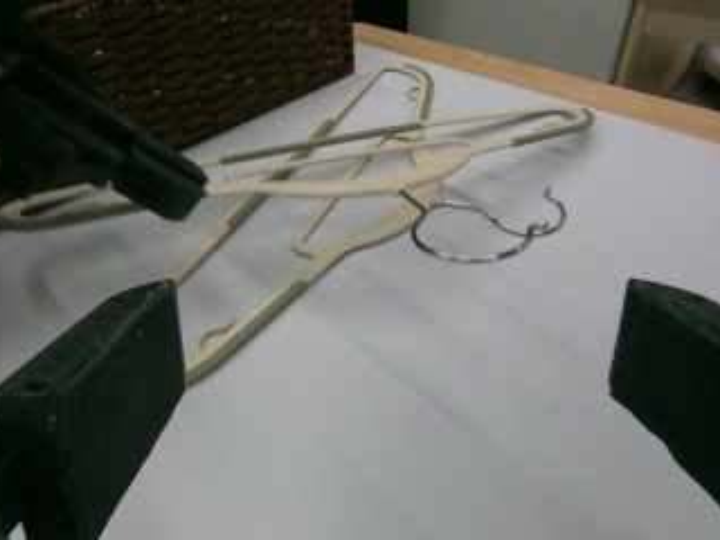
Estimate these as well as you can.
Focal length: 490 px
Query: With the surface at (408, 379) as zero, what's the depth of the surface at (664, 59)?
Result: 51 inches
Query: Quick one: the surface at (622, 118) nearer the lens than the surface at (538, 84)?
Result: yes
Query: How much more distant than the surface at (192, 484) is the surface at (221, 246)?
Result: 4 inches
